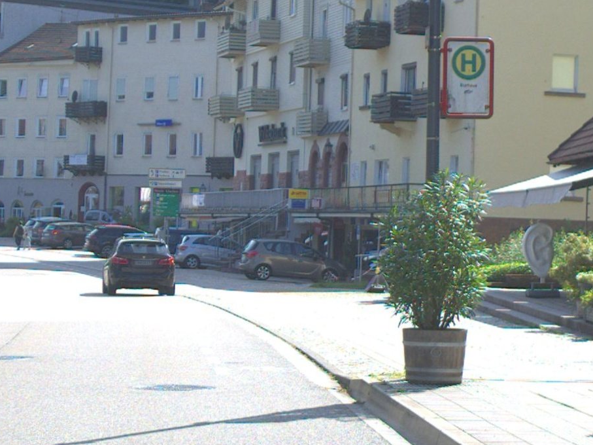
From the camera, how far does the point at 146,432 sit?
17369 mm

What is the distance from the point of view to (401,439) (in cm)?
1688

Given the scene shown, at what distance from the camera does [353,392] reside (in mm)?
21899

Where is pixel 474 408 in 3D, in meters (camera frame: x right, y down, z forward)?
(1.41, 1.47, 17.78)

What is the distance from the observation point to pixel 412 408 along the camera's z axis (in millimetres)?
18551

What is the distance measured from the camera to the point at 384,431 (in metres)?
17.4

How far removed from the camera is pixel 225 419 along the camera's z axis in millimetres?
18468

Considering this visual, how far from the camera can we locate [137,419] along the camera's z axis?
18.6 m

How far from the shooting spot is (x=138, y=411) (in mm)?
19154

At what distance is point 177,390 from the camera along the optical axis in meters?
21.8
